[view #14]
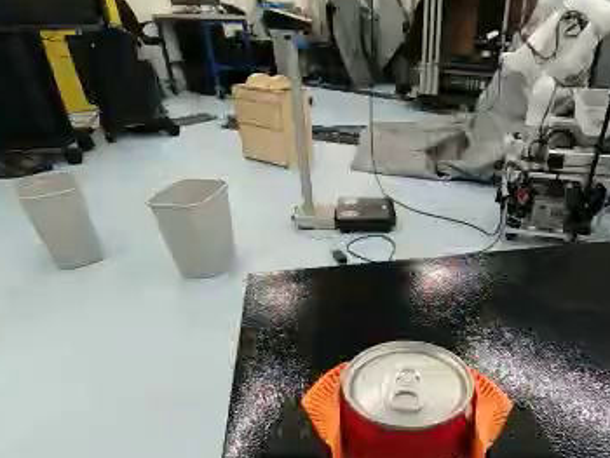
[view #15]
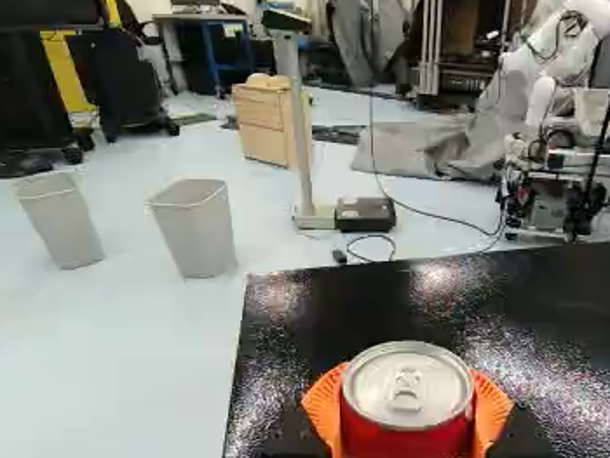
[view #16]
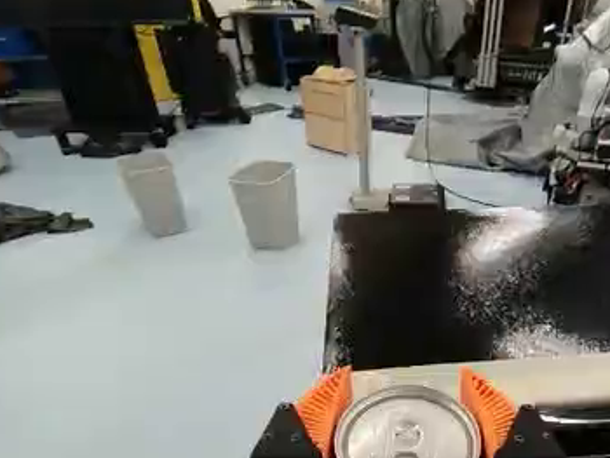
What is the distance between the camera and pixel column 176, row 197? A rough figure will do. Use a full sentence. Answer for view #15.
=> The photo places pixel column 176, row 197 at a depth of 7 ft.
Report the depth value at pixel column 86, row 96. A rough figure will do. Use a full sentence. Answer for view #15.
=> The distance from the camera to pixel column 86, row 96 comes out to 16 ft.
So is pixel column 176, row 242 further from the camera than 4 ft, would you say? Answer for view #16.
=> yes
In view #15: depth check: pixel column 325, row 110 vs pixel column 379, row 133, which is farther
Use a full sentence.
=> Of pixel column 325, row 110 and pixel column 379, row 133, the one sitting further away is pixel column 325, row 110.
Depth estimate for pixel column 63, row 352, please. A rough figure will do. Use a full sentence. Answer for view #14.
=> The photo places pixel column 63, row 352 at a depth of 6 ft.
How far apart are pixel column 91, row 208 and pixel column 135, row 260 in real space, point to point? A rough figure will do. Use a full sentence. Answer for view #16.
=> A straight line from pixel column 91, row 208 to pixel column 135, row 260 would be 3 ft long.
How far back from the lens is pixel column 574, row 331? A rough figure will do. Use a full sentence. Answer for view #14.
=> The z-distance from the camera to pixel column 574, row 331 is 1 ft.
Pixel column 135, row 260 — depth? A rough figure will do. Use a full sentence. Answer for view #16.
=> The camera sees pixel column 135, row 260 at a depth of 8 ft.
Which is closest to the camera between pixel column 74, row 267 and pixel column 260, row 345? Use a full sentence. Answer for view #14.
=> Comparing how far pixel column 74, row 267 and pixel column 260, row 345 are from the camera, the nearer is pixel column 260, row 345.
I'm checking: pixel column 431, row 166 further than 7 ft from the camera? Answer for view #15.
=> yes
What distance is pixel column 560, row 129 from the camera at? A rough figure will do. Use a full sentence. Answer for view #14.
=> The camera sees pixel column 560, row 129 at a depth of 7 ft.
